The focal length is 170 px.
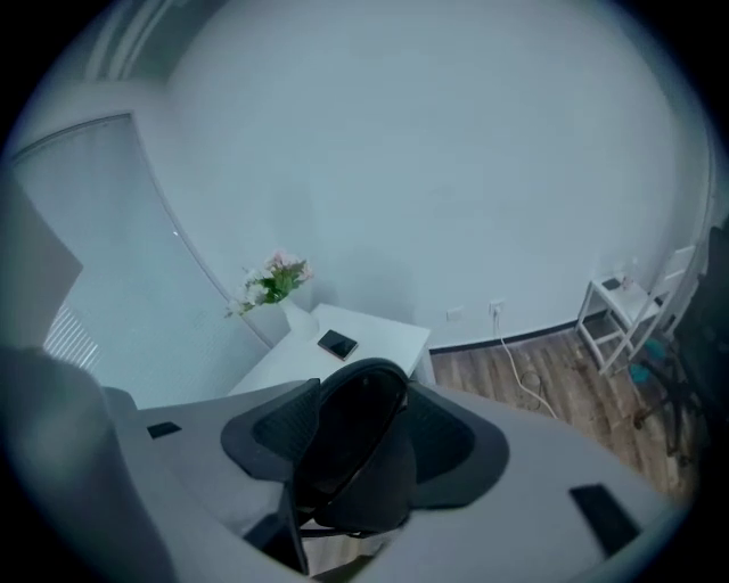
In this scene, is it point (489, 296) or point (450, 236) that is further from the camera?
point (489, 296)

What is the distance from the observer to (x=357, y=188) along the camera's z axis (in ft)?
2.168

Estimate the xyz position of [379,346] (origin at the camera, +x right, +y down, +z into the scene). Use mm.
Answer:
(49, 156, 516)

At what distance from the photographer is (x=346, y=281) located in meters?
0.978

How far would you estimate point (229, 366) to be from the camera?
805 millimetres

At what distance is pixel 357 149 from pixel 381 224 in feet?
1.095

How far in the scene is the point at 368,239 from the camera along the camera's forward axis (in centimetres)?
79.8

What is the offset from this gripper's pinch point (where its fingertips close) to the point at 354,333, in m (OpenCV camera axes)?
(-0.026, 0.081, 0.505)

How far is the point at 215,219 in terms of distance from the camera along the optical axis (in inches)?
32.55

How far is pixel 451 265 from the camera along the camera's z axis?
2.576ft

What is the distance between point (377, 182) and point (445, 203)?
0.970 feet

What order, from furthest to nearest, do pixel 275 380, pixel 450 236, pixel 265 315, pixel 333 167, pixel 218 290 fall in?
pixel 265 315, pixel 218 290, pixel 450 236, pixel 333 167, pixel 275 380

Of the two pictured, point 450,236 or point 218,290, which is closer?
point 450,236

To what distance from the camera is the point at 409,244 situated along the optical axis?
2.518 feet

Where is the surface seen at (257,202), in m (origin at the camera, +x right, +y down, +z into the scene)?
(-0.568, -0.505, 0.768)

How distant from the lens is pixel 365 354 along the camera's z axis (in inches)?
20.24

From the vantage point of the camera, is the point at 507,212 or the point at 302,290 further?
the point at 302,290

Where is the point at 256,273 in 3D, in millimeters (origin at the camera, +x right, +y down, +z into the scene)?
(-350, -73, 507)

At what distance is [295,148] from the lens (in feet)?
1.916

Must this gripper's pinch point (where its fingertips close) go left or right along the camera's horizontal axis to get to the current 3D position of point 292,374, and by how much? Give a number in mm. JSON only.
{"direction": "left", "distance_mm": 249}

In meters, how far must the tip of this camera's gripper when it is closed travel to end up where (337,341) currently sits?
0.505

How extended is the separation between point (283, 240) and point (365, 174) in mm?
566

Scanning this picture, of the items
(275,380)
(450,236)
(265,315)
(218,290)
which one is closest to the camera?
(275,380)

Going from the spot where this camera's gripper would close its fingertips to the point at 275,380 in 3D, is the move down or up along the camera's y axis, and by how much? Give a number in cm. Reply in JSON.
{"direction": "down", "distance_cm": 26.2}

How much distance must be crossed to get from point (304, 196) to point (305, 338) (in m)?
0.650

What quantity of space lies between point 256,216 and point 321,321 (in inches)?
27.48

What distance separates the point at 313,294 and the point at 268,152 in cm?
83.5
